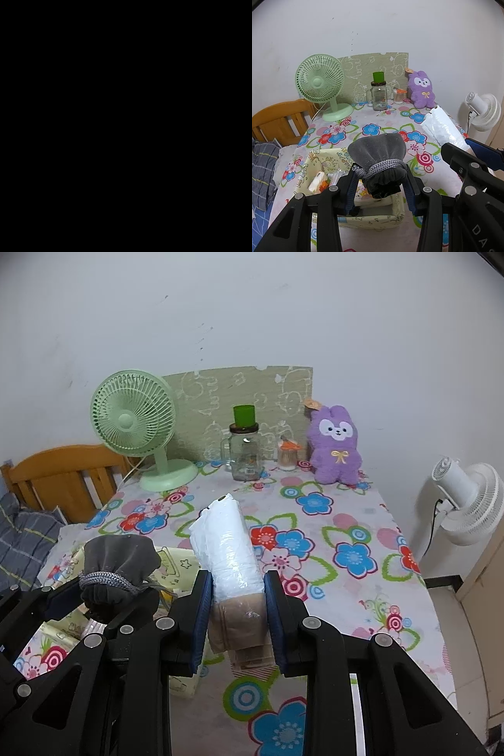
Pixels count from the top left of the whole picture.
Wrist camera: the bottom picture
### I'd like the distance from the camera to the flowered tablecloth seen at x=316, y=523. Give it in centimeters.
45.5 cm

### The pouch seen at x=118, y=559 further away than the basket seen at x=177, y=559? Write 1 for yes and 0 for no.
0

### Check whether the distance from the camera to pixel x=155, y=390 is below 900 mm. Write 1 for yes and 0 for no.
1

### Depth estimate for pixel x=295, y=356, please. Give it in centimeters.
55.2 cm

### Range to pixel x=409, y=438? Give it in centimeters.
63.2 cm

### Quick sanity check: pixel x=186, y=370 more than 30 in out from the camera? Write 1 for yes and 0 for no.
0

